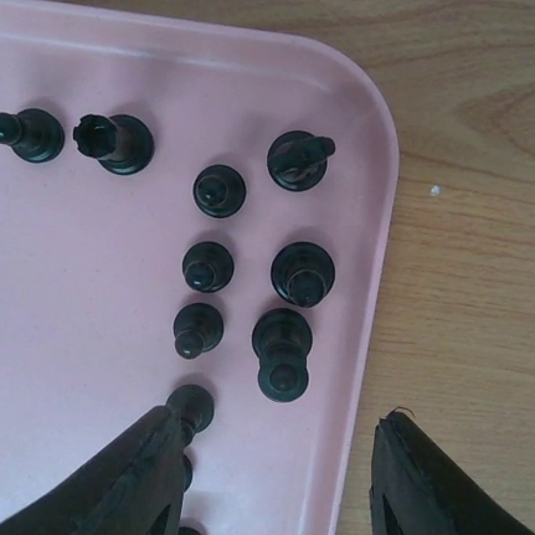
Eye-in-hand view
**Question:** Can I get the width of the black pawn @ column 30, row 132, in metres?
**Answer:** roughly 0.014 m

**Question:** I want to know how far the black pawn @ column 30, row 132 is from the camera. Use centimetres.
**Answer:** roughly 13.6 cm

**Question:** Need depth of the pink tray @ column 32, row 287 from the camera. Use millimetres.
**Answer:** roughly 155 mm

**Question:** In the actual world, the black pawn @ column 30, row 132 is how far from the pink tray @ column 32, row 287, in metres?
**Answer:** roughly 0.049 m

